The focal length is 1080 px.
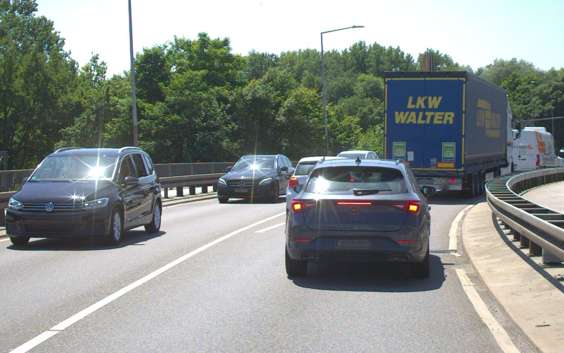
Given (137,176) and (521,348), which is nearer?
(521,348)

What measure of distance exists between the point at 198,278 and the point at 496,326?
15.9 ft

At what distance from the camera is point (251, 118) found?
61904 millimetres

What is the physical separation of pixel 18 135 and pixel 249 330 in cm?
6279

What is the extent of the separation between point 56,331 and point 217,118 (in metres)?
53.3

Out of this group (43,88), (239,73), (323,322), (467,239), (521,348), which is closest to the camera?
(521,348)

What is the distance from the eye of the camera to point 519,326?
9.39 m

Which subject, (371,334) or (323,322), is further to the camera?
(323,322)

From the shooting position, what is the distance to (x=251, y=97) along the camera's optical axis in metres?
62.3

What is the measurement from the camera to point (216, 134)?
60.6 m

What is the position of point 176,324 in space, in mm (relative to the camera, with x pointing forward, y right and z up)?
(9828, -960, -1335)

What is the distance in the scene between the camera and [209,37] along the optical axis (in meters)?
66.1

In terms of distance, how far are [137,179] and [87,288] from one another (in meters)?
7.40

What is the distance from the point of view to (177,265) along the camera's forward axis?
15.0 meters

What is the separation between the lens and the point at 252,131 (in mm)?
61214

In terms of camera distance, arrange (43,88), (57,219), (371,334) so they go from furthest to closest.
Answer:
(43,88), (57,219), (371,334)

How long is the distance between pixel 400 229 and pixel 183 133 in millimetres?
50773

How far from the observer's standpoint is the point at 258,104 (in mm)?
61847

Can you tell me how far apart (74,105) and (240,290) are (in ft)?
204

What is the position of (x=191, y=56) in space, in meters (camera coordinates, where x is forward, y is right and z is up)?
(68.12, -5.70, 7.53)

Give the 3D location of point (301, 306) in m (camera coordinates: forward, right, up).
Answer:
(10.87, 0.20, -1.30)

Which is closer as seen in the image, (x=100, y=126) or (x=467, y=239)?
(x=467, y=239)

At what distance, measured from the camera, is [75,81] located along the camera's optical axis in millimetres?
74124
